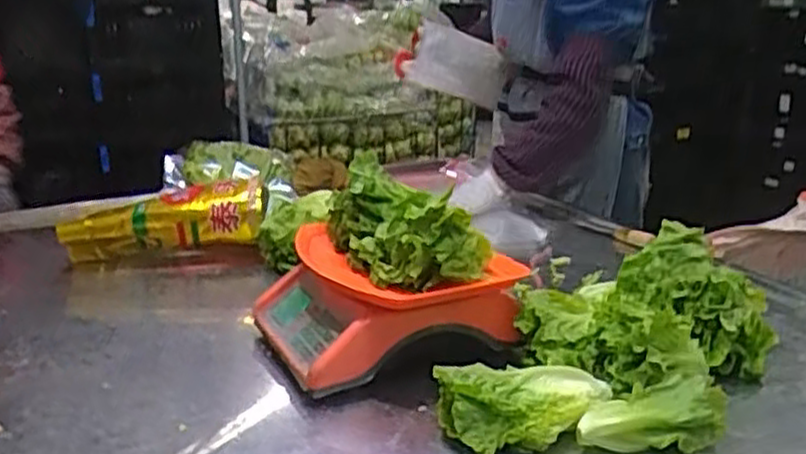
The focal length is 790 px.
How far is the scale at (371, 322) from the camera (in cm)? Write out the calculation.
Opposite edges: (258, 297), (517, 341)
True span ≈ 33.5 cm
Span in pixels = √((517 − 258)² + (341 − 297)²) = 263 px
Depth = focal length × true span / span in pixels = 790 × 33.5 / 263 = 100.6 cm
